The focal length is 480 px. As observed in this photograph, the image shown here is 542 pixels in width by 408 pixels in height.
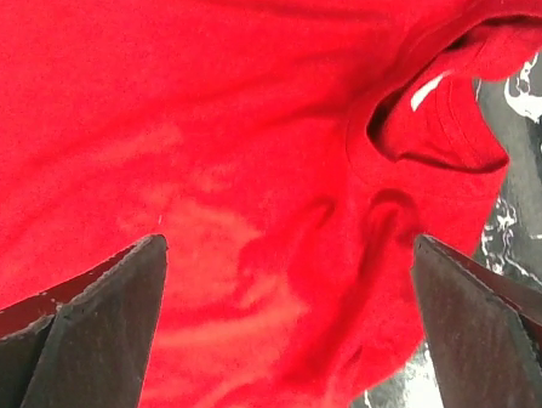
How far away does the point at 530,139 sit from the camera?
0.312m

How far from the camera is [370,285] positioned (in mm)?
330

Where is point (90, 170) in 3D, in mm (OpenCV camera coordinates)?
(-131, -24, 349)

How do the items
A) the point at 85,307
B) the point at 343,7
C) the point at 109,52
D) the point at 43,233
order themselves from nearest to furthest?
the point at 85,307 → the point at 343,7 → the point at 109,52 → the point at 43,233

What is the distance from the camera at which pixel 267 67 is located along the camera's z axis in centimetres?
31.3

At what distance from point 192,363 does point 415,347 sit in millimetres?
177

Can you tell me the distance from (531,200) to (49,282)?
36.8cm

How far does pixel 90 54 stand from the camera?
32.2 cm

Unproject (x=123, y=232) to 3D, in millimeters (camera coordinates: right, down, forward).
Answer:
(-111, 21, 362)

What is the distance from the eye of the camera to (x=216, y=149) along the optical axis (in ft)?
1.097

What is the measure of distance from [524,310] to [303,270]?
27.3 centimetres

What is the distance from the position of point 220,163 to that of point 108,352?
0.240 metres

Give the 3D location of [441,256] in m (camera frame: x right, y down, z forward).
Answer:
(0.043, 0.013, 0.118)

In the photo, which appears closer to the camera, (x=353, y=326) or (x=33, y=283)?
(x=353, y=326)

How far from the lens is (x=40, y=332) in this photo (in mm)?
79

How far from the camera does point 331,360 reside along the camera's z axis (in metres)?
0.335

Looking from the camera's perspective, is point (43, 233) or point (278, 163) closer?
point (278, 163)

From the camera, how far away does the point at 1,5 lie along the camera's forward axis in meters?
0.318

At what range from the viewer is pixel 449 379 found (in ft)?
0.373

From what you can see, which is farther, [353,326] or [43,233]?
[43,233]

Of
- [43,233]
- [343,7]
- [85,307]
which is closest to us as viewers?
[85,307]

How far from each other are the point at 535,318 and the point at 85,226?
33.9 centimetres

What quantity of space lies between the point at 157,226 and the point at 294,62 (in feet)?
0.512
